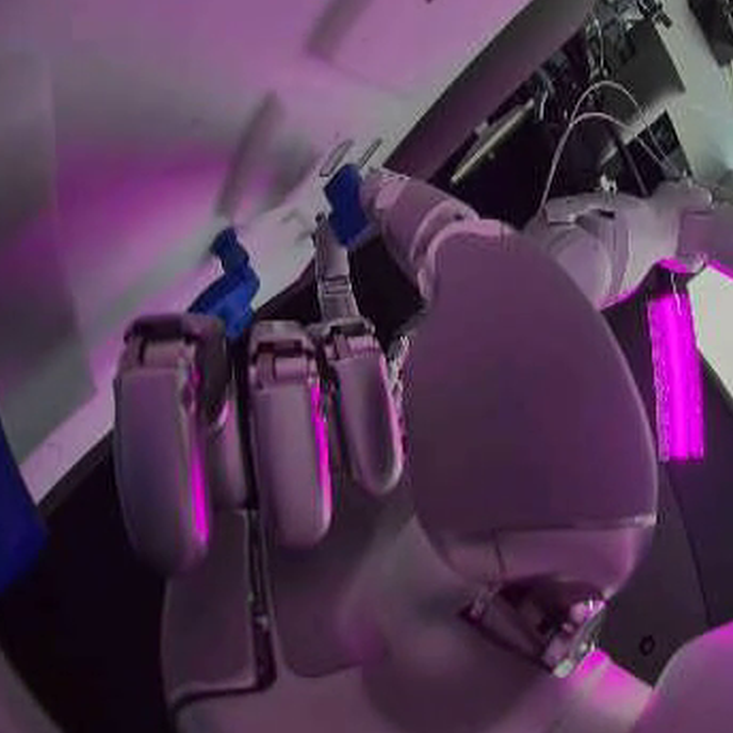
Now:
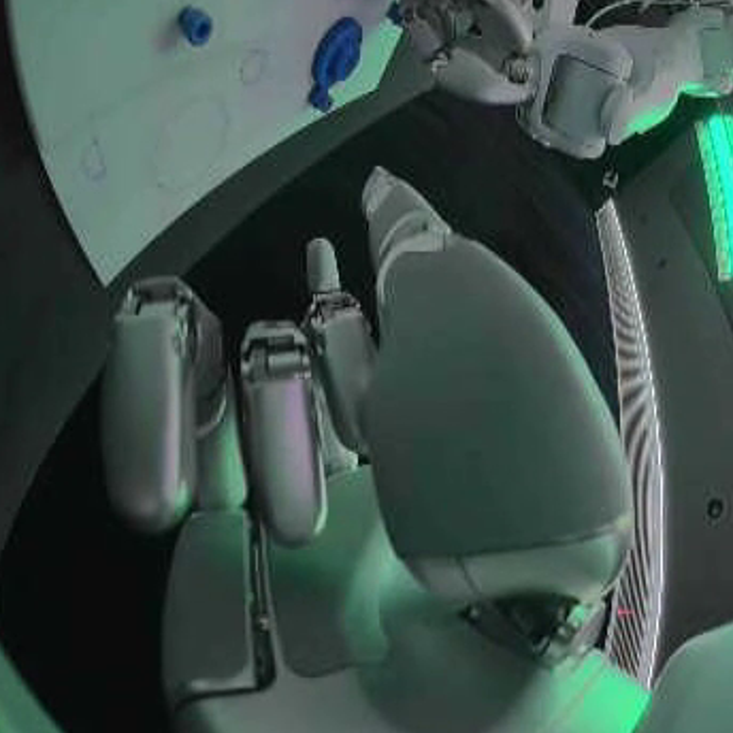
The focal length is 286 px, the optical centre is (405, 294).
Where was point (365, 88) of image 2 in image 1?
[280, 287]
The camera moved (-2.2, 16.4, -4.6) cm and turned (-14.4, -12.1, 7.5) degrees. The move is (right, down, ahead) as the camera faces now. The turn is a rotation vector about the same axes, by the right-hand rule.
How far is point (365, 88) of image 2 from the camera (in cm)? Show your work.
Same point in image 1: (280, 287)
Lens distortion: too large to triangulate
Estimated depth ~ 36.7 cm
